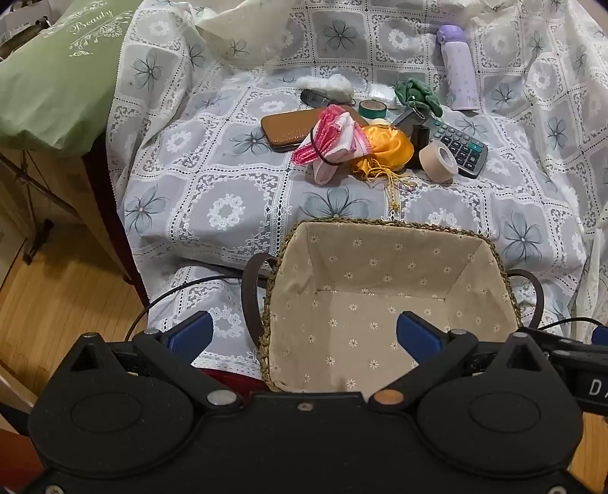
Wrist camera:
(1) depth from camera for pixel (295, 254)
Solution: Around 0.268 m.
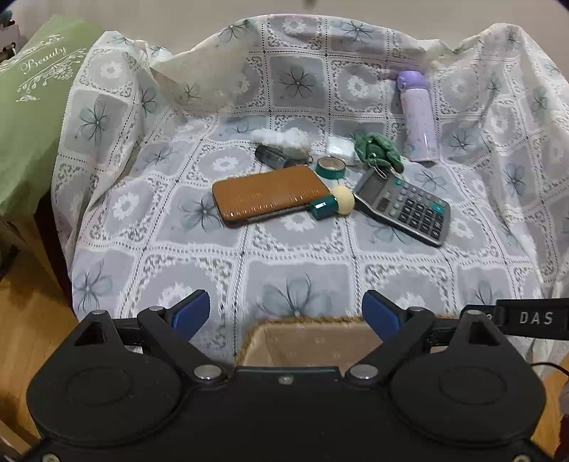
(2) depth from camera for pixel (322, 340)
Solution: Around 0.236 m.
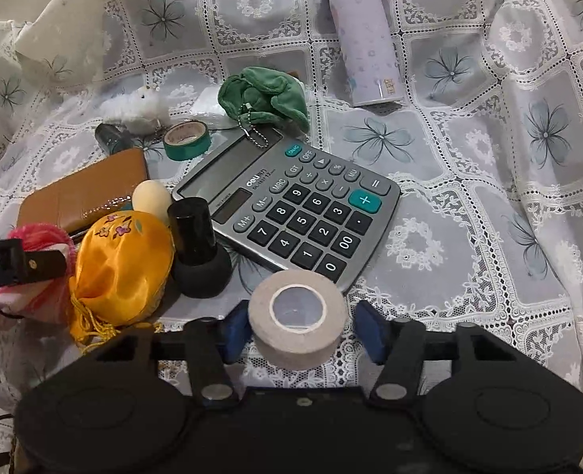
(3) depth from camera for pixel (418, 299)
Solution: Around 0.165 m.
